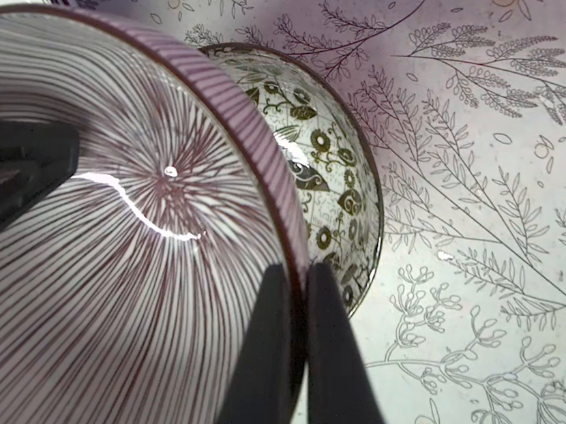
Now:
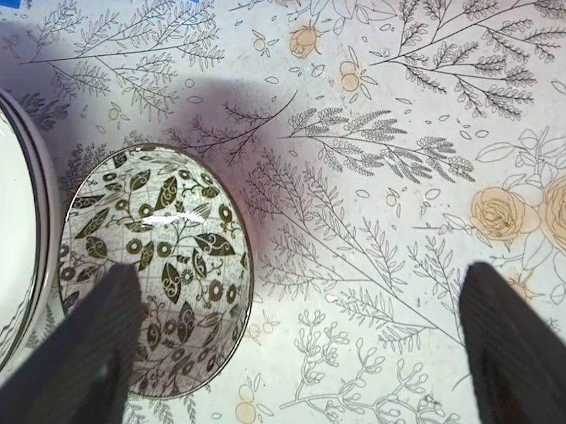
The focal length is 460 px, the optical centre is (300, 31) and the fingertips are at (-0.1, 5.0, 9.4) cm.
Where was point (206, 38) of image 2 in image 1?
out of view
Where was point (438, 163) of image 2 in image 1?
out of view
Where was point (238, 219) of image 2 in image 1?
[347, 149]
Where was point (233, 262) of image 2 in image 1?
[327, 200]
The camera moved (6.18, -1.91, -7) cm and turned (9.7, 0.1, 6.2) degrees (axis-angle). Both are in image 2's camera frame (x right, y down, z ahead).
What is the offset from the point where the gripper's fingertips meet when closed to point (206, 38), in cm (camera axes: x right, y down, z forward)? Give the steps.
Match in image 1: out of view, so can't triangulate
Estimated depth ≈ 31.2 cm
Right of the camera = (x - centre x) * depth / focal length = (206 - 300) * 31.2 / 460 = -6.4 cm
Down from the camera = (y - centre y) * depth / focal length = (38 - 31) * 31.2 / 460 = 0.5 cm
Offset = (right, down, depth) - fingertips = (-6.4, 0.5, 31.2) - (-0.1, 5.0, 9.4) = (-6.3, -4.5, 21.8) cm
Between the fingers? no
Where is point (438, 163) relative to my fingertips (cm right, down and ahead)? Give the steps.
Match in image 1: out of view, so can't triangulate
Estimated depth ≈ 26.1 cm
Right of the camera ≈ 7.8 cm
Down from the camera ≈ 7.0 cm
Offset = (right, down, depth) - fingertips = (7.8, 7.0, 26.1) - (-0.1, 5.0, 9.4) = (7.9, 2.0, 16.7) cm
Between the fingers? no
